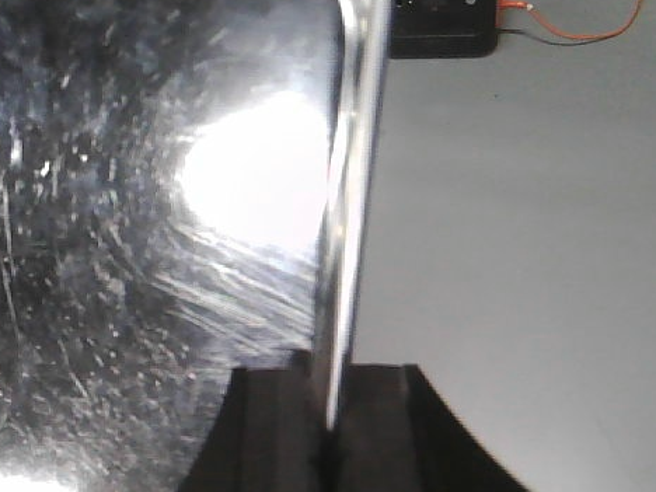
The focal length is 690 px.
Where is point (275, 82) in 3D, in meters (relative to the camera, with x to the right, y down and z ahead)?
(-0.013, -0.039, 0.164)

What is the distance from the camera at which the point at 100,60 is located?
0.17 meters

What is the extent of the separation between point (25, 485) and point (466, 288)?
3.803 feet

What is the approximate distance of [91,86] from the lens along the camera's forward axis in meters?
0.17

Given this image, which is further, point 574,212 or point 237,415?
point 574,212

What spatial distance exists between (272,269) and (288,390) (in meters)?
0.05

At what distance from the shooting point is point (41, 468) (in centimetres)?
17.0

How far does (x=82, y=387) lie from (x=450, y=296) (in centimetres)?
108.3

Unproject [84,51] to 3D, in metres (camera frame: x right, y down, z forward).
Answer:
(-0.062, -0.050, 0.174)

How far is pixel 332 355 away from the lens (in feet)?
0.40

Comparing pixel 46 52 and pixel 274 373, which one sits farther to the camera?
pixel 46 52

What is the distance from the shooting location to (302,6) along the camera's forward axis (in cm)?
16.9

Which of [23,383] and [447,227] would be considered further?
[447,227]

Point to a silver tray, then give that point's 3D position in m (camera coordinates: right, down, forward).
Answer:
(77, 192), at (-0.061, -0.013, 0.168)

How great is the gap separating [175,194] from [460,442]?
0.326ft

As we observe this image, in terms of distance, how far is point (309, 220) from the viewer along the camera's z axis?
161 mm

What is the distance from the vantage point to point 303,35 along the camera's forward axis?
0.547 feet

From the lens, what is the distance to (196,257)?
0.542 ft
